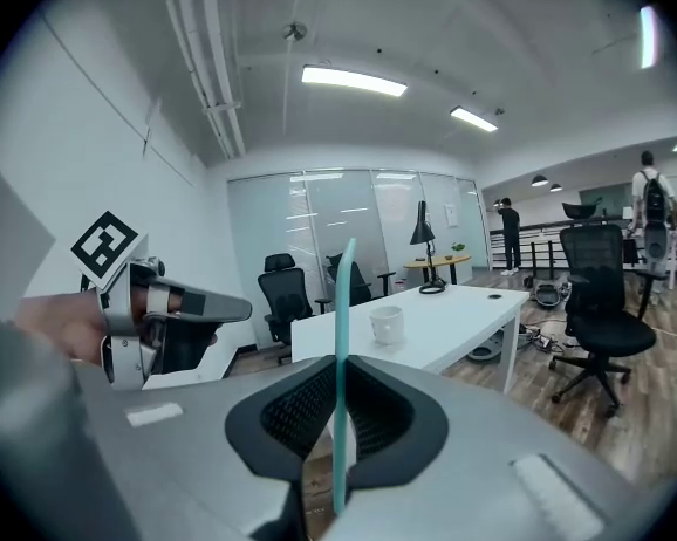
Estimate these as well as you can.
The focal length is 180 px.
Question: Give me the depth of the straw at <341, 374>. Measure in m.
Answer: About 0.100m.

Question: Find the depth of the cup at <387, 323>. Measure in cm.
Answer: About 45.6cm.

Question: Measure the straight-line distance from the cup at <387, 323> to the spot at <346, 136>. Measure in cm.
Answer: About 308.4cm.

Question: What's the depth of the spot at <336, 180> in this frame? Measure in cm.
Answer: About 248.0cm.

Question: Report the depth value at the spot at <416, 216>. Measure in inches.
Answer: About 112.2in.

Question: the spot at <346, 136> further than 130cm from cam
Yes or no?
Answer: Yes.

